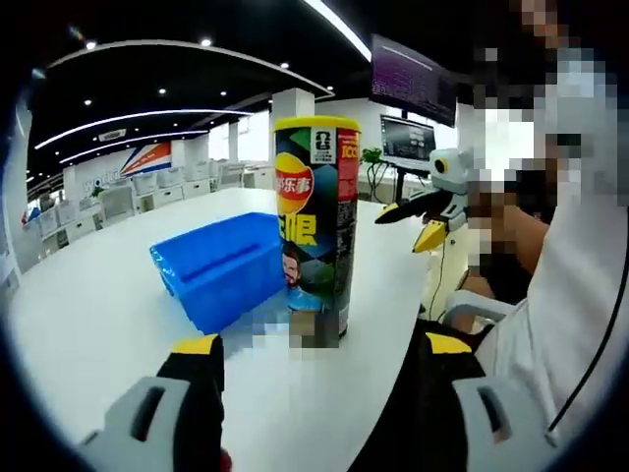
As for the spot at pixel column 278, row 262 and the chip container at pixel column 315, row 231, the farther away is the spot at pixel column 278, row 262.
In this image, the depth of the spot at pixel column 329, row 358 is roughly 181 mm.
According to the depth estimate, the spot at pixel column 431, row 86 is 720 mm from the camera.
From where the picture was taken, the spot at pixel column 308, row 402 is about 134 mm away.
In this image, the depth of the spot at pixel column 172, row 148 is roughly 5010 mm.
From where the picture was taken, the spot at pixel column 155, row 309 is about 216 mm away.
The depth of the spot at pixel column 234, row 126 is 5337 mm.
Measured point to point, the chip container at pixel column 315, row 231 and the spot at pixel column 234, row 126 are 6821 mm apart.
